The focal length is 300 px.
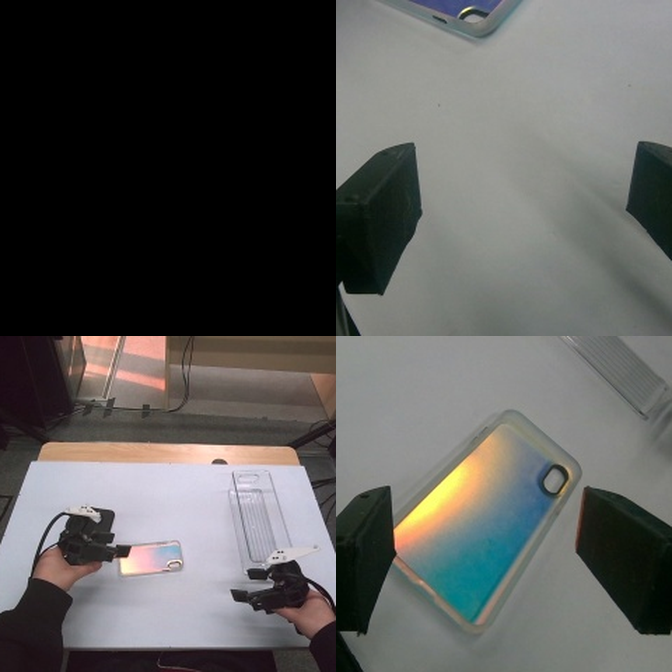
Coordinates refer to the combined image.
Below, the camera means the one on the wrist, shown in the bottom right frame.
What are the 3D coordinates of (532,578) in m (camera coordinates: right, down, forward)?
(0.016, 0.045, 0.189)

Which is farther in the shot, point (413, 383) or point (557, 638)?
point (413, 383)

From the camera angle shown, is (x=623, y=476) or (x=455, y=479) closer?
(x=455, y=479)

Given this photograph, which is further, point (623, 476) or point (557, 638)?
point (623, 476)

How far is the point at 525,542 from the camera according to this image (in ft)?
0.649

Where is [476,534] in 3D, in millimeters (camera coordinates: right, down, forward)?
(-17, 18, 182)

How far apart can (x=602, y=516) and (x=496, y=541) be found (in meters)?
0.096

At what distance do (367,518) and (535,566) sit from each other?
0.438 feet

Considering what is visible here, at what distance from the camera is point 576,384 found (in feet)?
0.991

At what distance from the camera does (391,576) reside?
0.148 meters

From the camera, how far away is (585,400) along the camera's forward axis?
0.976 ft

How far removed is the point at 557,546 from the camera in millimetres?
209

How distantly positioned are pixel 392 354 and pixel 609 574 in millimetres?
203

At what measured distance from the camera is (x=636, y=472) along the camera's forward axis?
28.7 cm

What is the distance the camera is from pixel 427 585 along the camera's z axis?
0.509 ft

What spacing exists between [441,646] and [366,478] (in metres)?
0.098

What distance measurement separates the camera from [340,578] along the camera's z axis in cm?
6.7

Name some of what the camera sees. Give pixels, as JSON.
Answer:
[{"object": "clear plastic tray", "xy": [641, 369]}]
